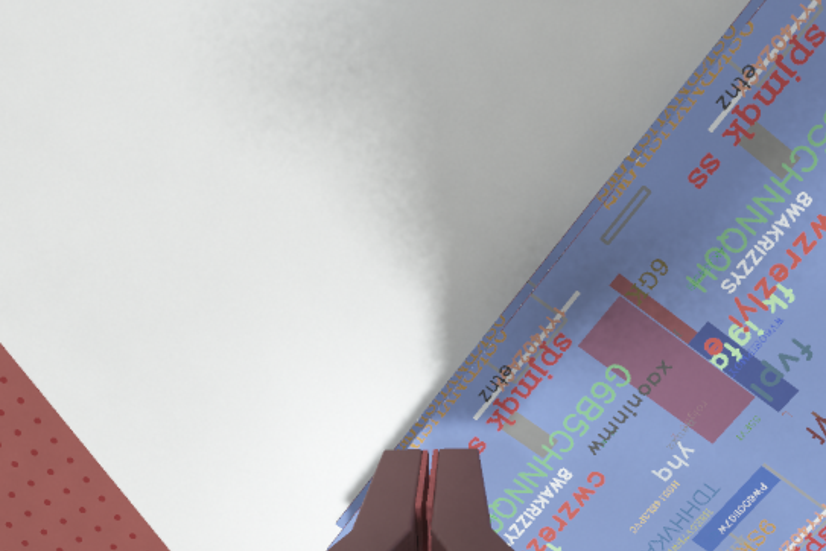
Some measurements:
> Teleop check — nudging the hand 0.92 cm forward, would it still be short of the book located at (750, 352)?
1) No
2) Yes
2
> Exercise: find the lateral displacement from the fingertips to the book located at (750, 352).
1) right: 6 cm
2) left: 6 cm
1
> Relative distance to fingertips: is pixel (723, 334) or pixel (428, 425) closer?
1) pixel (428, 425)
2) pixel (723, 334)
1
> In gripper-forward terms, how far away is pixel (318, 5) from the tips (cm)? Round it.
4 cm.
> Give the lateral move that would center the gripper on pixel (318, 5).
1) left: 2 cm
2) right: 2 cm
1
